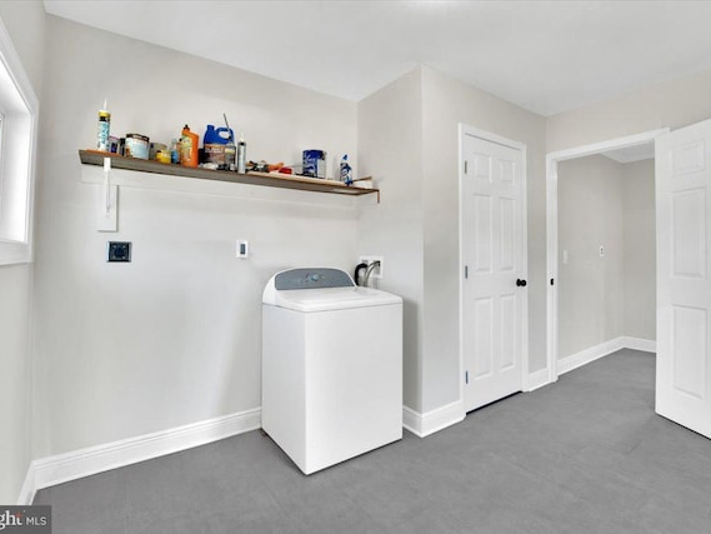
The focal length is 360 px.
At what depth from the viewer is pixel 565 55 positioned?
2.27 m

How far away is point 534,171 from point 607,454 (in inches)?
86.9

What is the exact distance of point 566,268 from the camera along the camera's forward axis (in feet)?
12.2

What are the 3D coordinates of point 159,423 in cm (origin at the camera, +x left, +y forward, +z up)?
(115, 215, -92)

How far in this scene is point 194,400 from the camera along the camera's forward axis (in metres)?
2.25

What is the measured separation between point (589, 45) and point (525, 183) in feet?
3.56

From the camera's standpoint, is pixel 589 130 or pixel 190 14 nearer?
pixel 190 14

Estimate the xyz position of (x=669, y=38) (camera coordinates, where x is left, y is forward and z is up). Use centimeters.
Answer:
(-185, 207, 135)

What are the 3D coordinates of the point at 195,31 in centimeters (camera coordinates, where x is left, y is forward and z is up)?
(90, 206, 133)

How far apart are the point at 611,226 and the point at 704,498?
3443mm

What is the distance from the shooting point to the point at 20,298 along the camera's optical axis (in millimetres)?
1615

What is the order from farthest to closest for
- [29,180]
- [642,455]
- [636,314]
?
[636,314] > [642,455] > [29,180]

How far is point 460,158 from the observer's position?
2582 mm

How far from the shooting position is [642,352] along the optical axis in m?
4.23

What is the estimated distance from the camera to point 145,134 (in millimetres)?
2130

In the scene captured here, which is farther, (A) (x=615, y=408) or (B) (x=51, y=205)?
(A) (x=615, y=408)

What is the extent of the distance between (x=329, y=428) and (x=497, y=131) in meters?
2.50

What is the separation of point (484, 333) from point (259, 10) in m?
2.54

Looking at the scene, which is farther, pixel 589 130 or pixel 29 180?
pixel 589 130

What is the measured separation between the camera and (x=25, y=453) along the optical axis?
68.4 inches

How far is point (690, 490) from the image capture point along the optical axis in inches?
68.0

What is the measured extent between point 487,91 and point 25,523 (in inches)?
141

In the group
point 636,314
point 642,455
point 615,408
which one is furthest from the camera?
point 636,314
